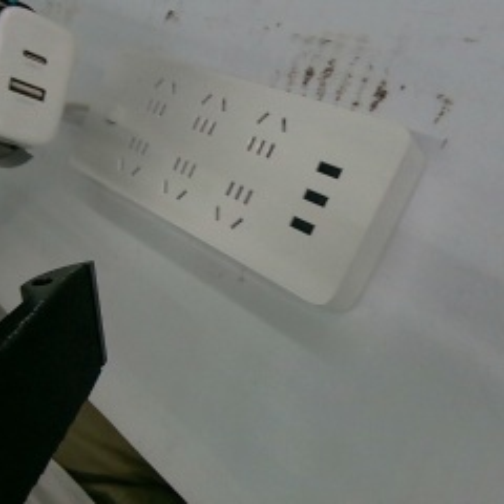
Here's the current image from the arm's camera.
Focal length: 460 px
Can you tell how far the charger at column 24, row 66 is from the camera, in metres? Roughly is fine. 0.16 metres.
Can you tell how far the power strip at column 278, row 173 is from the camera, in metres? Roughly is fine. 0.22 metres.
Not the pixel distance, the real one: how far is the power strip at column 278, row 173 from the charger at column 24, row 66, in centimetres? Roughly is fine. 11 centimetres.
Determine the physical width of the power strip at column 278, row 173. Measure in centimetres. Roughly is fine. 8 centimetres.
